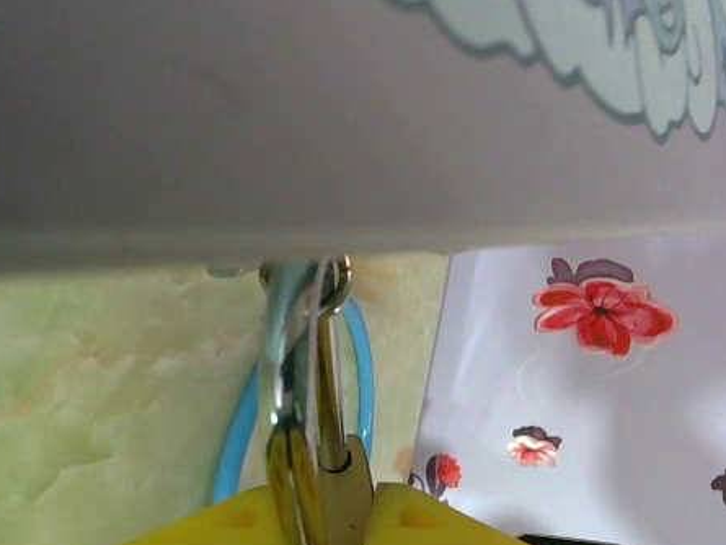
| depth reading for the pale blue cartoon tin at pixel (286,56) (centimetres) | 4 |
| lens-to-point at (478,374) distance (centimetres) | 63 |
| lens-to-brass padlock at pixel (345,518) distance (centimetres) | 8 |
| the point at (229,531) distance from viewpoint (centimetres) | 8 |
| the point at (517,496) depth from viewpoint (centimetres) | 60 |
| the point at (676,333) depth from viewpoint (centimetres) | 59 |
| the point at (384,315) compared to the point at (436,529), nearer | point at (436,529) |
| the point at (305,144) camera depth (centimetres) | 4 |
